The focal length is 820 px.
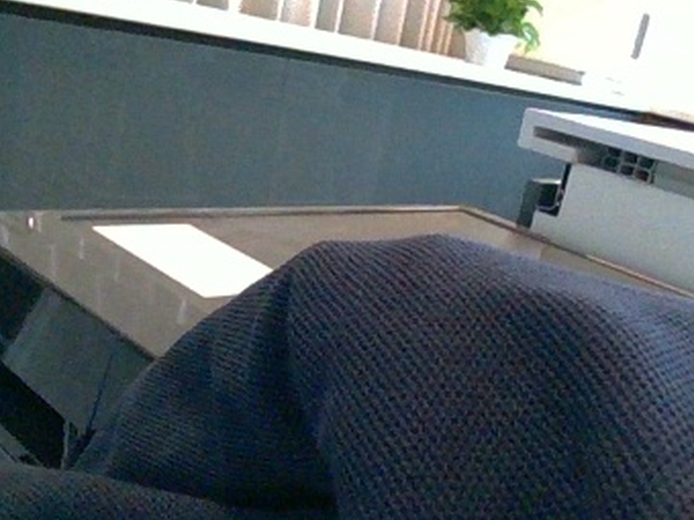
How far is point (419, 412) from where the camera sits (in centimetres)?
6.9

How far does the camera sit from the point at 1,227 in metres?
0.478

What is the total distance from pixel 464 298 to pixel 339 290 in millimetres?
14

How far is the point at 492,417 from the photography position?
0.219 ft

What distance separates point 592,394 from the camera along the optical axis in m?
0.064

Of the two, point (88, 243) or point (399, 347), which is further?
point (88, 243)

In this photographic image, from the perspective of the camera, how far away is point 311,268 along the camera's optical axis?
0.280 ft

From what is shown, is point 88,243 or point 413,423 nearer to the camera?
point 413,423

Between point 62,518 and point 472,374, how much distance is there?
0.055 metres

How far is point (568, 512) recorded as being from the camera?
0.061 meters

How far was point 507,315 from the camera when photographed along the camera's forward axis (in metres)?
0.071

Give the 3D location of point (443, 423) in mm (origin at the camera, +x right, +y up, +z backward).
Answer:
(8, -14, -68)

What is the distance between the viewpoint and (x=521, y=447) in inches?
2.55

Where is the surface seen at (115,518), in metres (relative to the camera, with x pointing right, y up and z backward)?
(-0.027, -0.030, -0.095)

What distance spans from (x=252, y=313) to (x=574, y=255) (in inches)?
27.02

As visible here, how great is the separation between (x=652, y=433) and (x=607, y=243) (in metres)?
0.725

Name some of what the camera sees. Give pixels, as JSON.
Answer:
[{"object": "small potted plant", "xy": [490, 13]}]

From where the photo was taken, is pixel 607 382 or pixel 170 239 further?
pixel 170 239
